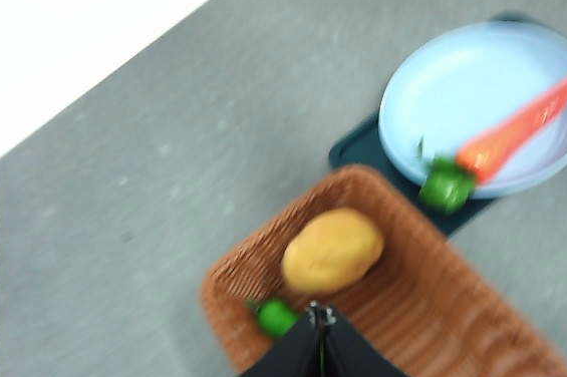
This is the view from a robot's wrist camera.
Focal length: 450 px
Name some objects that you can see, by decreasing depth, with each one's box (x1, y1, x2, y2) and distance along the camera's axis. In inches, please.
1. green pepper: [418, 157, 476, 214], 16.6 in
2. green pepper: [246, 298, 299, 339], 16.0 in
3. yellow potato: [282, 208, 384, 294], 15.2 in

